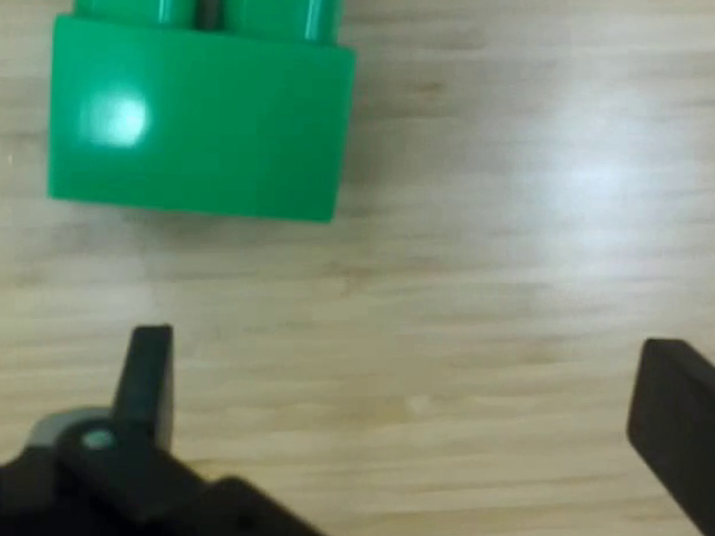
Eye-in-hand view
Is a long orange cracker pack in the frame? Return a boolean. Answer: false
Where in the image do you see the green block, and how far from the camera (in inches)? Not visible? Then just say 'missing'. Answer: [211, 121], 7.0 inches
